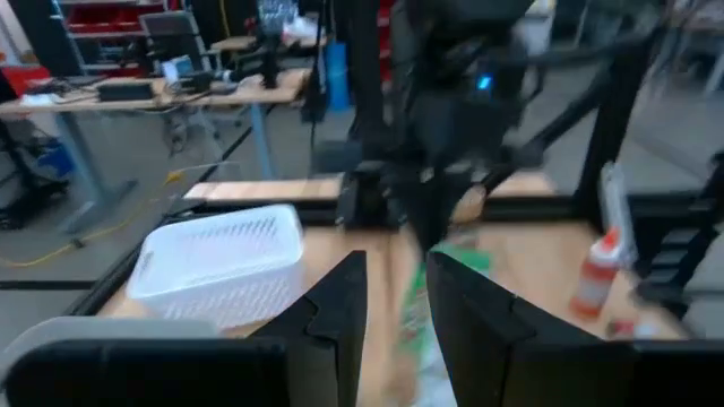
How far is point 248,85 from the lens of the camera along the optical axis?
1974 millimetres

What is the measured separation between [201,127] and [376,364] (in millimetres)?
3820

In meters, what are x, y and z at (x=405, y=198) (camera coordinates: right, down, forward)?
(0.030, -0.006, 0.275)

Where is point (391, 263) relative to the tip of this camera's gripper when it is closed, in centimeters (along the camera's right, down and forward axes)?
(3.0, 6.6, 43.9)

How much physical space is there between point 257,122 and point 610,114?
196.0 cm

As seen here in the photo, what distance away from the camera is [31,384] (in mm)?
35

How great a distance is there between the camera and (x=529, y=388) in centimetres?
5.2

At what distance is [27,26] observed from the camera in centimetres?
408.4

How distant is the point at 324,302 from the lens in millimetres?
73

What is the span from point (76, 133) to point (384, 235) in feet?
8.538

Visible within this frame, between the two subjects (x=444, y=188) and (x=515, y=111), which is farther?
(x=444, y=188)

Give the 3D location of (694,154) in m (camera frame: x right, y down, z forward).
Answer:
(2.452, -0.391, 2.700)

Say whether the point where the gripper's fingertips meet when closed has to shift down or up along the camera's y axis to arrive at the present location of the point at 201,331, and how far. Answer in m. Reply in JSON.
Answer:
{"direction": "down", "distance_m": 0.105}

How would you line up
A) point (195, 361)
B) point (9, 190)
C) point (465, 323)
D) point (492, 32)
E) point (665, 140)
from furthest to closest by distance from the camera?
point (665, 140)
point (9, 190)
point (492, 32)
point (465, 323)
point (195, 361)

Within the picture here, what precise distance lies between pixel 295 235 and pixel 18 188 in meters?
2.864

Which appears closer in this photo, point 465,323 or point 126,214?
point 465,323

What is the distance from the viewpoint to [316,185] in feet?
2.543

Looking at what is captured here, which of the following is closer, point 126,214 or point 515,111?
point 515,111

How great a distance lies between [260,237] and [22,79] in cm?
237.6

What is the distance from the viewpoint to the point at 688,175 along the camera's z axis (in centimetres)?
247.6

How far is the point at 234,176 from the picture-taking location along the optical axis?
9.375 ft

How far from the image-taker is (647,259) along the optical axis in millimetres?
636

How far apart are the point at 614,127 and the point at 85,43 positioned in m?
5.504

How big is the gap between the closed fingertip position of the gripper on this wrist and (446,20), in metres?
0.169

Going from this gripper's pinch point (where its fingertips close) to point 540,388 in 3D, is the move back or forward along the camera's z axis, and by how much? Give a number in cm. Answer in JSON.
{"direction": "back", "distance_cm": 6.0}

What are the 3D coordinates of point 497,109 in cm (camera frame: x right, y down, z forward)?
(7.8, -5.8, 21.6)

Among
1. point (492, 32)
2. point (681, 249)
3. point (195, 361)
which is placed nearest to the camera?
point (195, 361)
